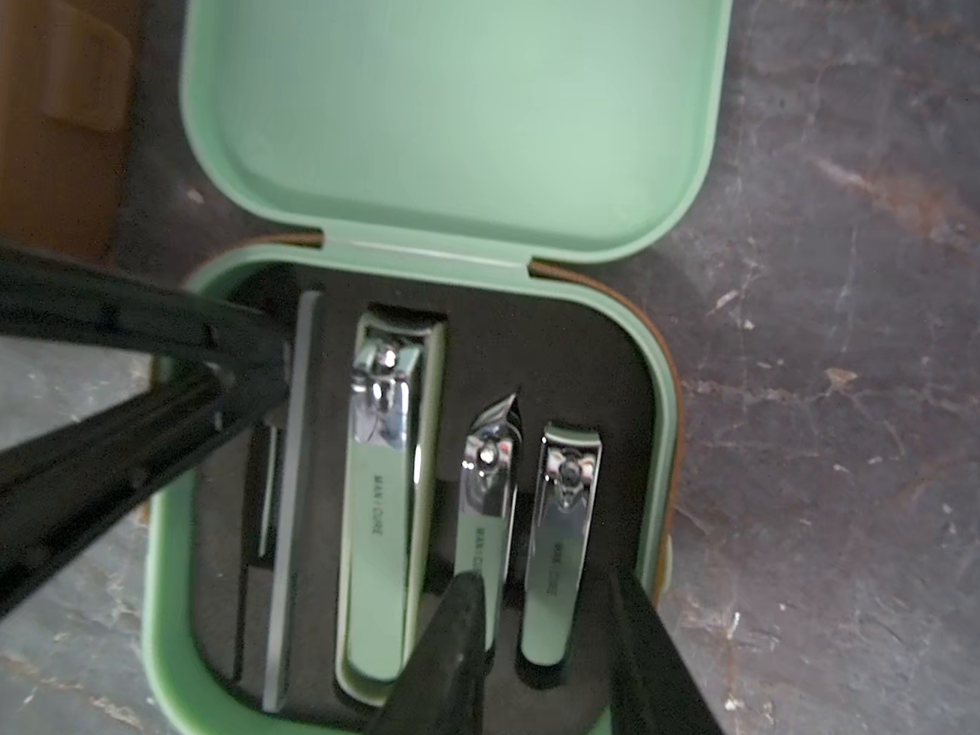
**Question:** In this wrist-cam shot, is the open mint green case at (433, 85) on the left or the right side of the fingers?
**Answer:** left

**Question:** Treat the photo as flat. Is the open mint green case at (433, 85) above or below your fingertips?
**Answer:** above

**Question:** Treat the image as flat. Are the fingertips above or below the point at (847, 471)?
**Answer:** below

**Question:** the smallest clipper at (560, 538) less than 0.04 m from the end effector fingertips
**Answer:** yes

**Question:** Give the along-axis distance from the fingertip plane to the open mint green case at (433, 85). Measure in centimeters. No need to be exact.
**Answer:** around 6 cm

